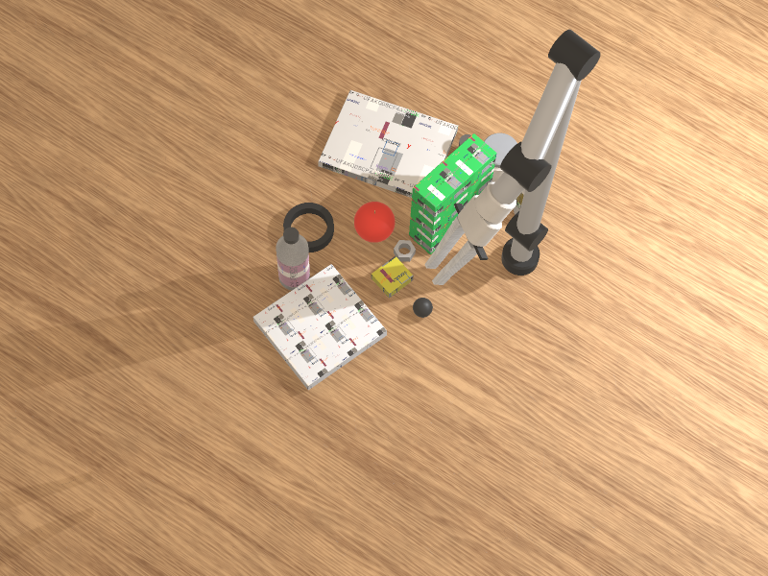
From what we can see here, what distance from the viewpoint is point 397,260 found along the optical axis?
308.6cm

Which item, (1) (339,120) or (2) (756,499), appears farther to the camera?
(1) (339,120)

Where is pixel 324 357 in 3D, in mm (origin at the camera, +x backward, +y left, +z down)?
(-2994, 117, 135)

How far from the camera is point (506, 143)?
311.6 centimetres

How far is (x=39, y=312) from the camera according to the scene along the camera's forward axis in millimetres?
3049

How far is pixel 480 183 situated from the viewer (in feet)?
9.98

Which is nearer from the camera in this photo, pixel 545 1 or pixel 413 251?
pixel 413 251

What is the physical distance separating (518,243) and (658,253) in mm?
317

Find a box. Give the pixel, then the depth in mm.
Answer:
[392, 276], 3071 mm

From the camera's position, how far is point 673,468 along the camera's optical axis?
294.0 cm

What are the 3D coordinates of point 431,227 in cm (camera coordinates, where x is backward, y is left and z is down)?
(-301.1, -9.3, -11.9)

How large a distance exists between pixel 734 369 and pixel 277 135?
105.0 centimetres

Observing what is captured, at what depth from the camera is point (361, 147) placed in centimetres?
319.3

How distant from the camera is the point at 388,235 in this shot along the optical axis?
3.09 meters

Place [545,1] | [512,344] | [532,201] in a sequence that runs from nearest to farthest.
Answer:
1. [532,201]
2. [512,344]
3. [545,1]

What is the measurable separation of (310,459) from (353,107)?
77.2 centimetres

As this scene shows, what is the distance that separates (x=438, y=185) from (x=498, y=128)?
0.35 metres

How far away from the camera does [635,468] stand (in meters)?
2.94
